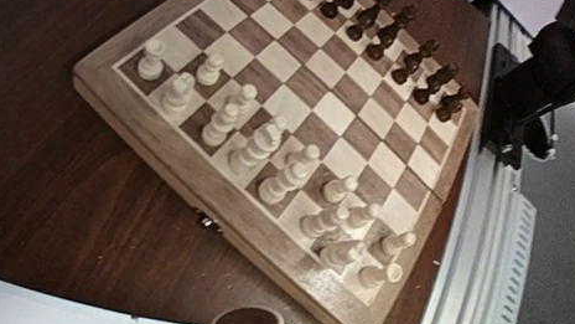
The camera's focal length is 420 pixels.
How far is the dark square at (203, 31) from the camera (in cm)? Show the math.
Actual span ≈ 2.9 cm
Opposite edges: (188, 16), (213, 41)
Span in pixels = √((213 - 188)² + (41 - 16)²) = 35 px
Depth = focal length × actual span / span in pixels = 420 × 2.9 / 35 = 34.8 cm
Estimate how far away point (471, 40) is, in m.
0.506
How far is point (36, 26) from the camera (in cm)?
30.0
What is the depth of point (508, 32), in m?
0.568
